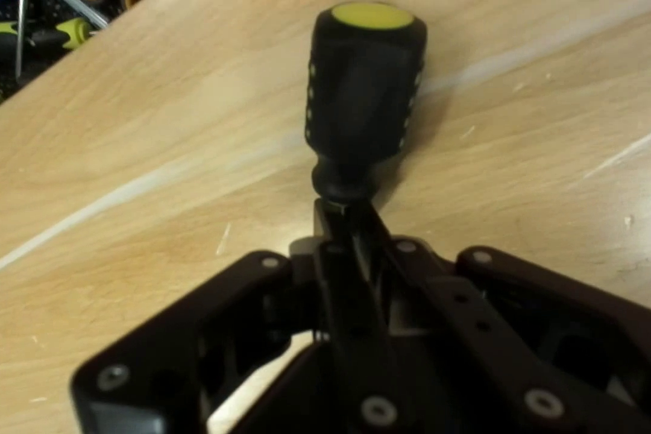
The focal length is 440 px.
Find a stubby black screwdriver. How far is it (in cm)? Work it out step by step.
Position in the image: (368, 90)
Endpoints: (308, 84), (415, 97)
Span in pixels = √((415 − 308)² + (97 − 84)²) = 108 px
Physical span ≈ 3.2 cm
Distance = focal length × physical span ÷ span in pixels = 440 × 3.2 ÷ 108 = 13.0 cm
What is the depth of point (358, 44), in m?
0.12
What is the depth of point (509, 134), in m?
0.15
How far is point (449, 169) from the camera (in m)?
0.16
